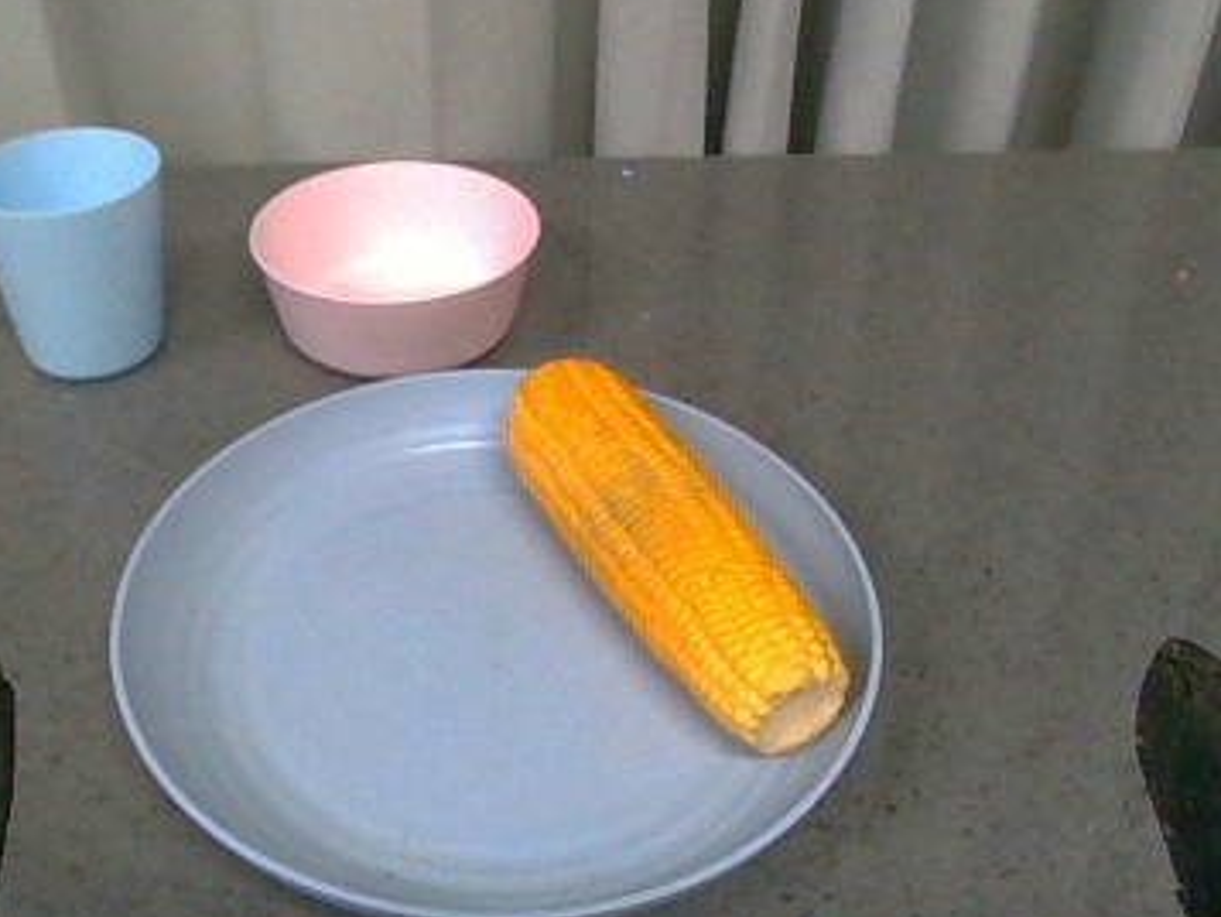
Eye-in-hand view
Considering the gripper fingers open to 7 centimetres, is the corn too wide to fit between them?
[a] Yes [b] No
b
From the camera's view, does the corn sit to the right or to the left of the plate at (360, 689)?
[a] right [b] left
a
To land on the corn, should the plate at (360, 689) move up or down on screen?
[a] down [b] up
b
